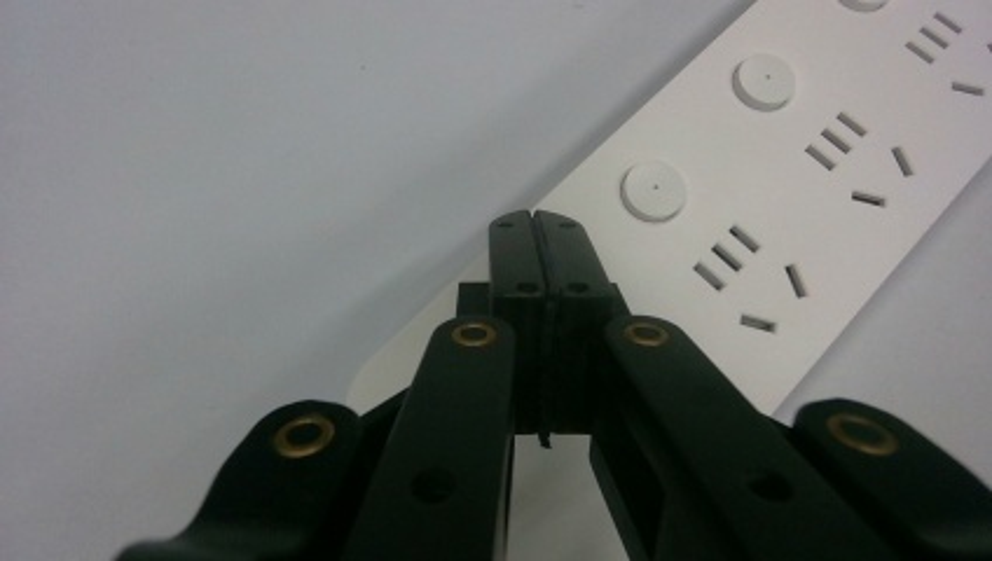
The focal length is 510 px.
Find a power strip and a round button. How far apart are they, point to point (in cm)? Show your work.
Power strip: pixel (756, 199), depth ≈ 12.1 cm
Round button: pixel (763, 75), depth ≈ 12.8 cm
Difference across the image ≈ 3.3 cm
Depth difference = 12.8 − 12.1 = 0.7 cm
Distance = √(difference across the image² + depth difference²) = √(3.3² + 0.7²) = 3.4 cm
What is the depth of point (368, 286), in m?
0.14
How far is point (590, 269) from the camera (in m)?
0.09
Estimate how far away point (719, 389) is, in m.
0.07
